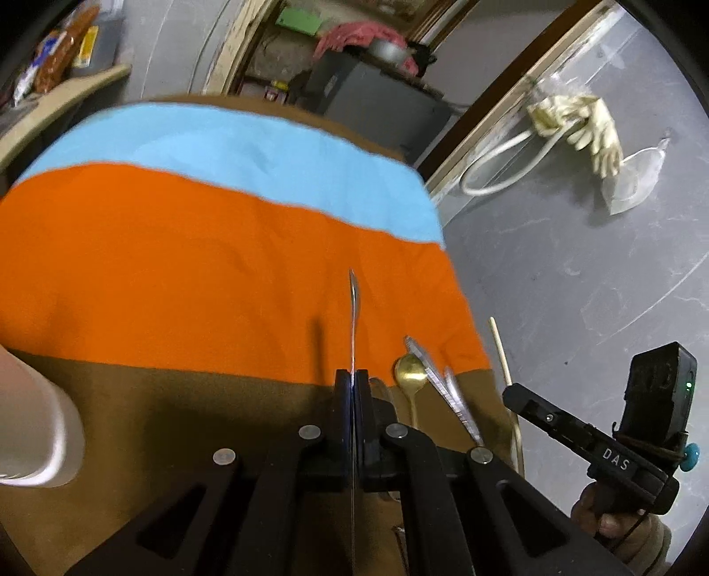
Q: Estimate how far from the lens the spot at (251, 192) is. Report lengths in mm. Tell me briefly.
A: 201 millimeters, roughly.
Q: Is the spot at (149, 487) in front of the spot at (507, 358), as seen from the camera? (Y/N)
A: Y
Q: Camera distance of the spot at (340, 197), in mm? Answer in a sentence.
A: The spot at (340, 197) sits about 257 millimeters away.
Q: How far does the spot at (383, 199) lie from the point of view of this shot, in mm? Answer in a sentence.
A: It's about 295 millimeters away.
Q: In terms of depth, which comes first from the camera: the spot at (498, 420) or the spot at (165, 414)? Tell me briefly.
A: Should be the spot at (165, 414).
